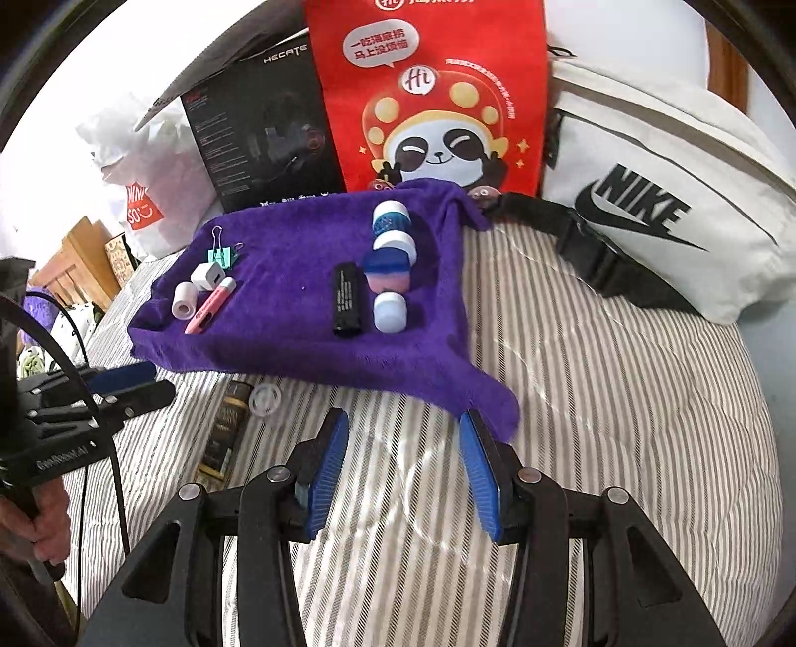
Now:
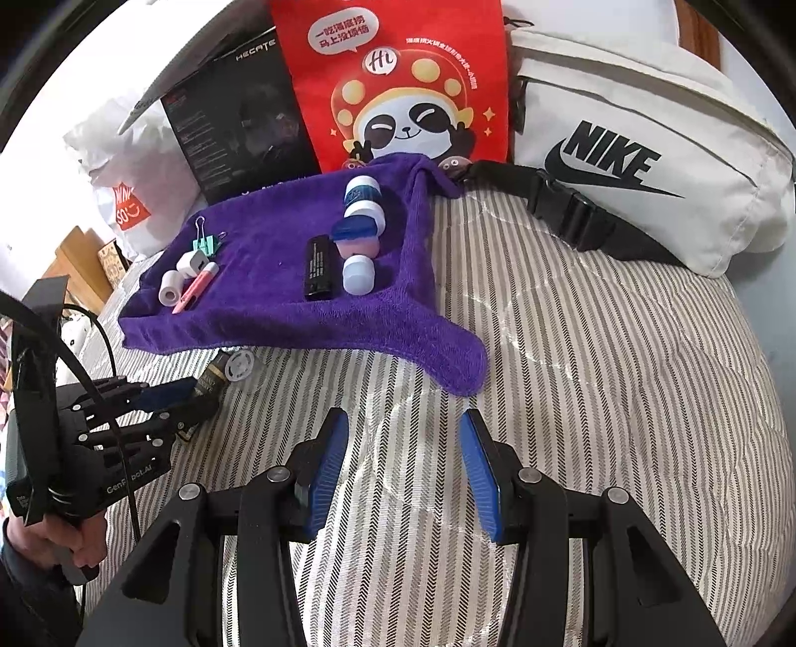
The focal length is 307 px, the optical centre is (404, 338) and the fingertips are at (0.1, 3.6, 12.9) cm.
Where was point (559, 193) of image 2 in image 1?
[590, 239]
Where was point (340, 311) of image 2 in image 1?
[371, 351]
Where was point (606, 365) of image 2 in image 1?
[624, 417]
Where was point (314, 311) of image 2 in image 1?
[342, 347]
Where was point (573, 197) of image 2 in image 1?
[604, 245]
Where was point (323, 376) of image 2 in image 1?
[353, 415]
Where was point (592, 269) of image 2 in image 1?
[615, 317]
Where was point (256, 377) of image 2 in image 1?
[282, 412]
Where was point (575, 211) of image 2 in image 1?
[604, 259]
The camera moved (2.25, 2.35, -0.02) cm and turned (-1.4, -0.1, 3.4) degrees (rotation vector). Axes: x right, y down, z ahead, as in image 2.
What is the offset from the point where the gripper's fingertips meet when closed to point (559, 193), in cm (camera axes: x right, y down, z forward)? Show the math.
Match in image 1: (590, 239)
Lens distortion: too large to triangulate
Estimated depth ~ 21.6 cm
Right of the camera ~ 13.2 cm
Down from the camera ~ -12.3 cm
Offset = (right, down, depth) - fingertips = (13.2, -12.3, 21.6) - (0.1, 3.6, 12.9) = (13.1, -15.9, 8.7) cm
If I closed now, would that point be between the fingertips? no
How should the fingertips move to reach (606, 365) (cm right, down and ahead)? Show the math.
Match in image 1: (624, 417)
Lens distortion: too large to triangulate
Estimated depth ~ 16.2 cm
Right of the camera ~ 12.7 cm
Down from the camera ~ 1.7 cm
Offset = (right, down, depth) - fingertips = (12.7, 1.7, 16.2) - (0.1, 3.6, 12.9) = (12.6, -1.9, 3.3) cm
If I closed now, would that point be between the fingertips? no
